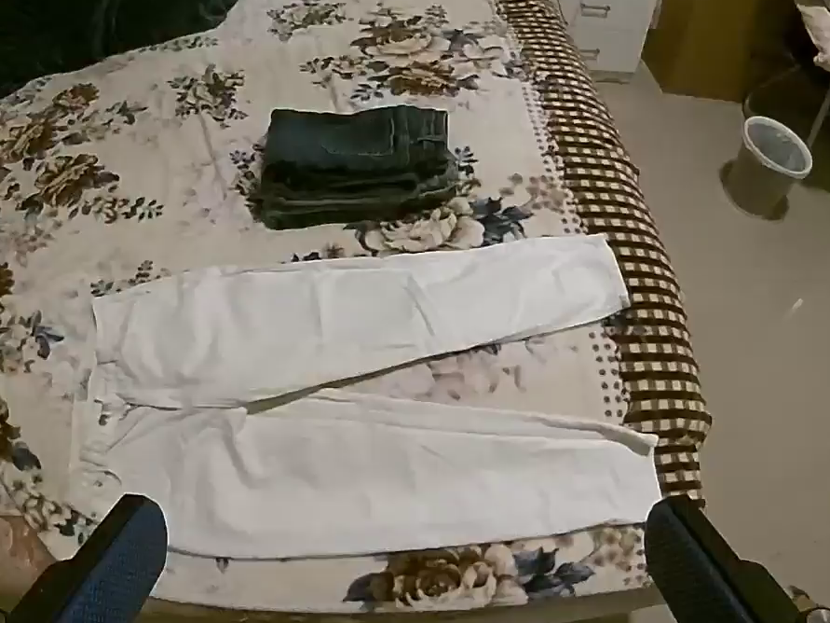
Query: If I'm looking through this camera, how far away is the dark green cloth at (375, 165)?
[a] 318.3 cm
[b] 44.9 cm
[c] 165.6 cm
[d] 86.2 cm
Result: [d]
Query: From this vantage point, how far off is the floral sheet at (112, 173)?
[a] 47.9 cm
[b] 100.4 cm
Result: [b]
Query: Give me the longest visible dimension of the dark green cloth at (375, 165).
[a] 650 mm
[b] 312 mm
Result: [b]
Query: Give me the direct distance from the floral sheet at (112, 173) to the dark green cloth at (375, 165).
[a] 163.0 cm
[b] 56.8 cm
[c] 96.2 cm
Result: [b]
